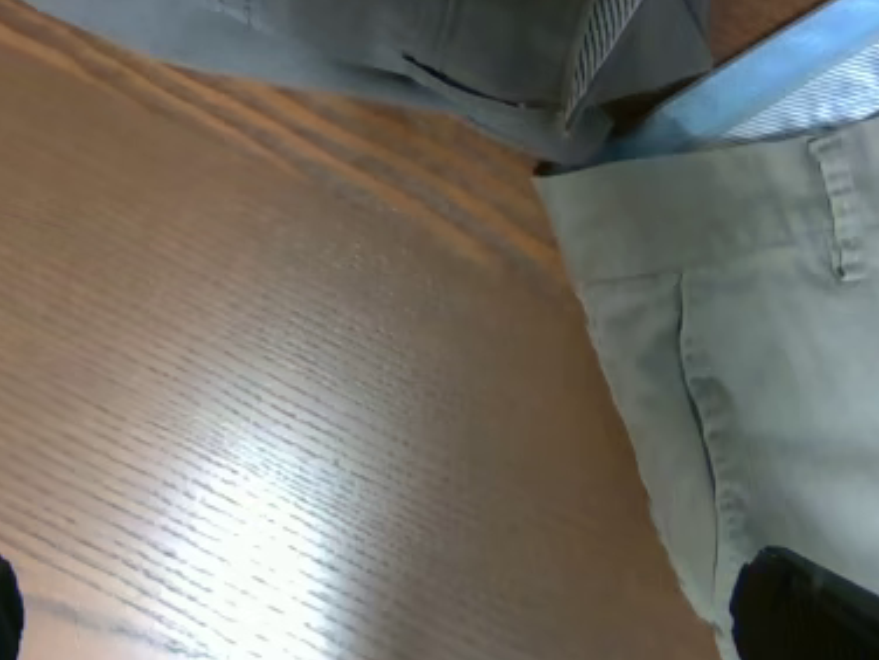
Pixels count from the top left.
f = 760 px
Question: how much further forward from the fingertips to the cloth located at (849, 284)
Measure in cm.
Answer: Approximately 17.9 cm

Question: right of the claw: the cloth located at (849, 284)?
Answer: Yes

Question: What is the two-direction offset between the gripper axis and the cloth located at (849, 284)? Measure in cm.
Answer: 16.9 cm to the right, then 3.5 cm down

